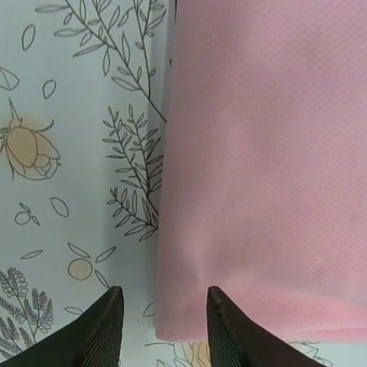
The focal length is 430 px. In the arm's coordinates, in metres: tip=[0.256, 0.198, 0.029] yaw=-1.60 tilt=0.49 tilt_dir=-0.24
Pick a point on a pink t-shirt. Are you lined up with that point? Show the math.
Pink t-shirt: at (340, 139)
Spot straight below the gripper: (160, 278)
Error right in the image ~ 0.063 m
Error up in the image ~ 0.051 m
Image right, in the arm's axes = (cos(yaw), sin(yaw)) = (cos(-1.60), sin(-1.60)) = (-0.029, -1.000)
Image up, in the arm's axes = (-sin(yaw), cos(yaw)) = (1.000, -0.029)
Move = error right * image right + error up * image up = 0.063 * (-0.029, -1.000) + 0.051 * (1.000, -0.029) = (0.049, -0.064) m
New position = tip + move = (0.256, 0.198) + (0.049, -0.064) = (0.305, 0.134) m
Length of the move = sqrt(0.049**2 + (-0.064)**2) = 0.081 m
Lined up (within 0.02 m)? 0.081 >= 0.02, so no
